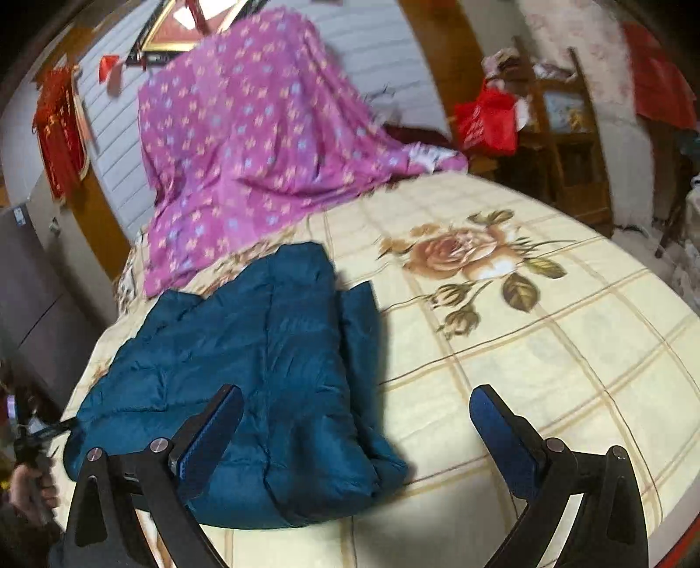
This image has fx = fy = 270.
From the camera, how far is pixel <446, 501>? Round it.

14 cm

From this vantage point, how far off is pixel <458, 203>? Round it.

49 cm

Is pixel <282, 139> set back farther from the camera than pixel <240, 323>? Write 1 for yes and 0 for no.

1

Depth to pixel <506, 261>, please. Round it.

30 cm

Depth reading at pixel <528, 277>? Round it.

27 cm

Could you check if pixel <490, 173> is closer to the camera than 50 cm? Write 1 for yes and 0 for no.

0

